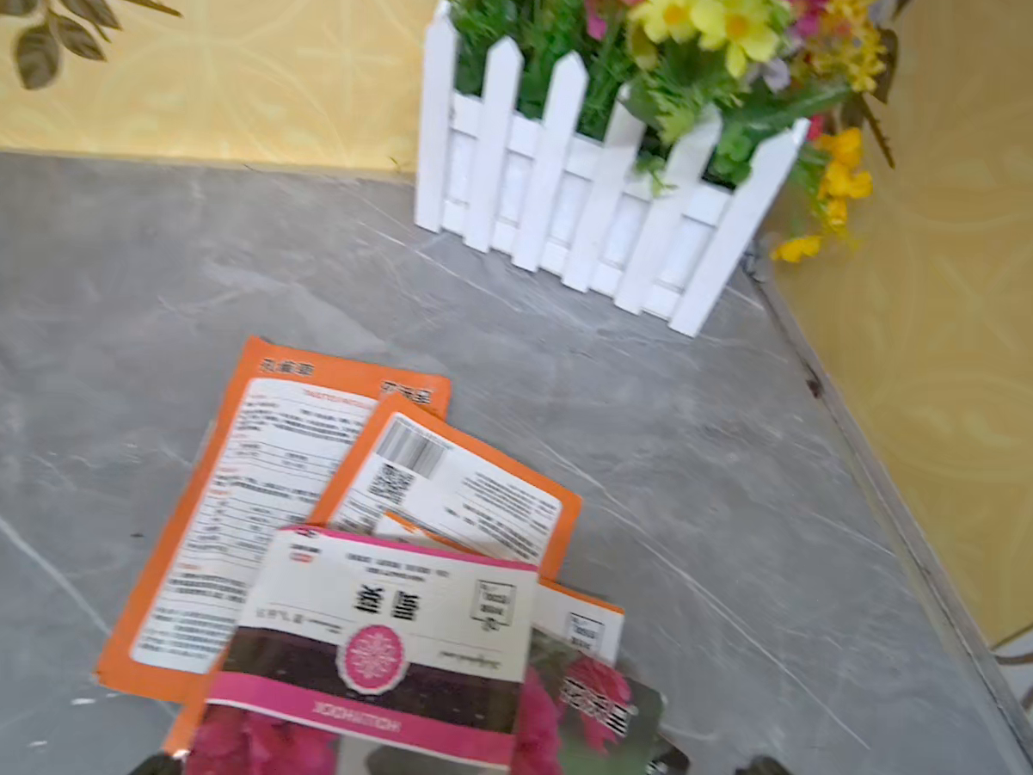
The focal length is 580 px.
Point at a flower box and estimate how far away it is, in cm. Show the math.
Position in the image: (538, 193)
Opposite edges: (420, 119), (755, 230)
Span in pixels = √((755 - 420)² + (230 - 119)²) = 353 px
Physical span ≈ 20.0 cm
Depth = focal length × physical span / span in pixels = 580 × 20.0 / 353 = 32.9 cm
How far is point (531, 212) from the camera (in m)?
0.359
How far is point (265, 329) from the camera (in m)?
0.332
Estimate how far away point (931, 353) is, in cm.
35.2
